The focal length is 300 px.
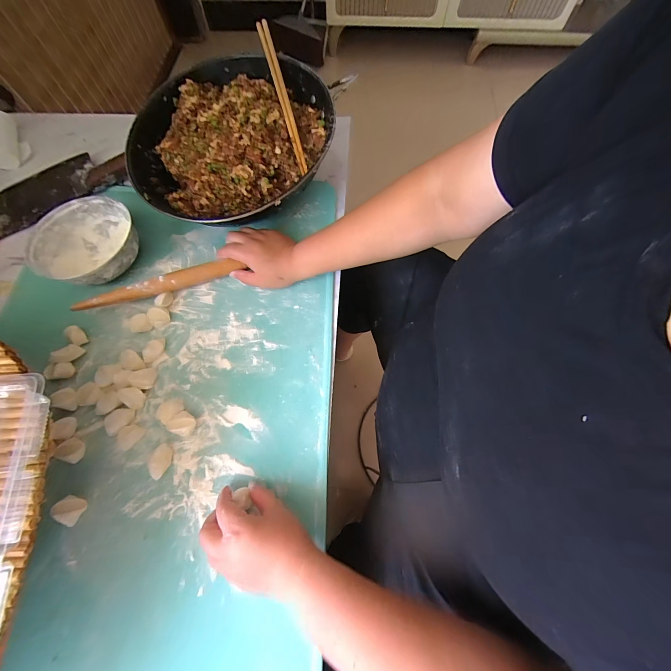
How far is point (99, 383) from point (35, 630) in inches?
10.18

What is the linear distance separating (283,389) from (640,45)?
40.1 centimetres

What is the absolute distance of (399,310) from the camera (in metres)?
0.485

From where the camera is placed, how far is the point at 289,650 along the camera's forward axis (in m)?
0.299

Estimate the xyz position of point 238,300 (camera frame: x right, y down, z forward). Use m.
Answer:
(-0.145, -0.052, 0.443)

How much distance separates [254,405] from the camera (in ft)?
1.263

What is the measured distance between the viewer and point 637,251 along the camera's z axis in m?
0.144

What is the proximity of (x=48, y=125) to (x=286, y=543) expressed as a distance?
89.4cm

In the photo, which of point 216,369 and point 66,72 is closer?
point 216,369

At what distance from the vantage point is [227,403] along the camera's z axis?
38.7cm

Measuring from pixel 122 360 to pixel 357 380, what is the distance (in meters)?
0.661

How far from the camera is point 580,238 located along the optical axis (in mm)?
164

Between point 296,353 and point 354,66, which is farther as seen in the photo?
point 354,66

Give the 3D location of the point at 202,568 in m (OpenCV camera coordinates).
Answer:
(-0.145, 0.254, 0.323)

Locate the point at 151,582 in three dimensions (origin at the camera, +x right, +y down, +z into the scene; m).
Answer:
(-0.200, 0.268, 0.323)

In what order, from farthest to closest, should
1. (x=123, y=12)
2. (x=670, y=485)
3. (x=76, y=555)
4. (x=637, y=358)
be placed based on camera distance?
1. (x=123, y=12)
2. (x=76, y=555)
3. (x=637, y=358)
4. (x=670, y=485)

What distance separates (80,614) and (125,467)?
0.474ft

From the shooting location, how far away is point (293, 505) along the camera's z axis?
33.7 cm

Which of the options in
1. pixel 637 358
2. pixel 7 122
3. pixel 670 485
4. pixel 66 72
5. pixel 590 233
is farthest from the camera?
pixel 66 72

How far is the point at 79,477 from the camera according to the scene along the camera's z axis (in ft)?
1.167

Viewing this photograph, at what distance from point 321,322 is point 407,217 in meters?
0.178

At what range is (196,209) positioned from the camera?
463 millimetres

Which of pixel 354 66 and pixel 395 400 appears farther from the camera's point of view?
pixel 354 66
